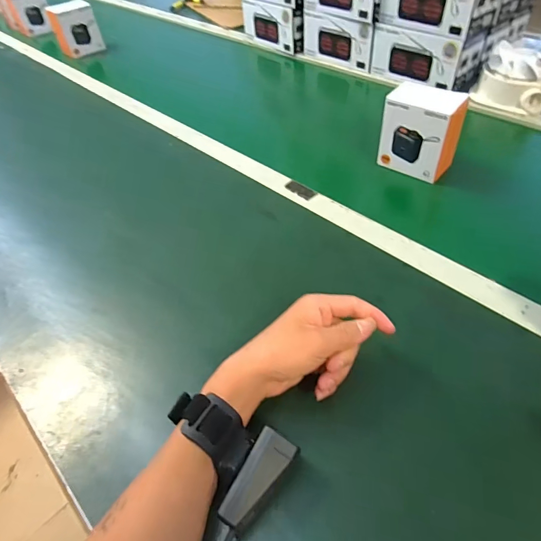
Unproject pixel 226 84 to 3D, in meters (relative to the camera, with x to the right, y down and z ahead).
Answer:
(-0.126, -0.546, 1.104)

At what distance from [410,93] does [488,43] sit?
367mm

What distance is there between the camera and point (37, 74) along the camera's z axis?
3.090ft

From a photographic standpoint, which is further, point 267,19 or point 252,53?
point 252,53

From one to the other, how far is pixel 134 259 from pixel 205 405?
0.279m

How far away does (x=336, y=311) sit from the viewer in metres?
0.343

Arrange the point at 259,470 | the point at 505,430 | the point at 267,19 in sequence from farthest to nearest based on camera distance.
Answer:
1. the point at 267,19
2. the point at 505,430
3. the point at 259,470

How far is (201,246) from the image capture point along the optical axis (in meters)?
0.530

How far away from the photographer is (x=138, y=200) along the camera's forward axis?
0.579 meters

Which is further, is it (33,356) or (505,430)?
(33,356)

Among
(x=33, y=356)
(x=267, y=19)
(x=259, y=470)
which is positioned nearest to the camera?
(x=259, y=470)

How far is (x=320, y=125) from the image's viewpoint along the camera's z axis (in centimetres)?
97.9

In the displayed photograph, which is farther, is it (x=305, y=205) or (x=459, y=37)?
(x=459, y=37)

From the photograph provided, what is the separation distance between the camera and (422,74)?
74.2 cm

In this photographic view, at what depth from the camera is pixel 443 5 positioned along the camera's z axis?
0.652 meters

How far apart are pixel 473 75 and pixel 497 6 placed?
0.119 meters

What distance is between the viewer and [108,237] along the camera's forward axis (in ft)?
1.749

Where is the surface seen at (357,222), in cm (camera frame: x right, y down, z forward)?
(11.9, -6.5, 50.9)

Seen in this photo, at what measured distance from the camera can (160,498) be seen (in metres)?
0.261

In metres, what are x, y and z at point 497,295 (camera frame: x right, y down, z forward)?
(0.251, 0.027, 0.410)

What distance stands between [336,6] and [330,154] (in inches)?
12.79

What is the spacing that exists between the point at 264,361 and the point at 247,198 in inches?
12.53

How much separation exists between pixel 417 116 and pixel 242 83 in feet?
2.343
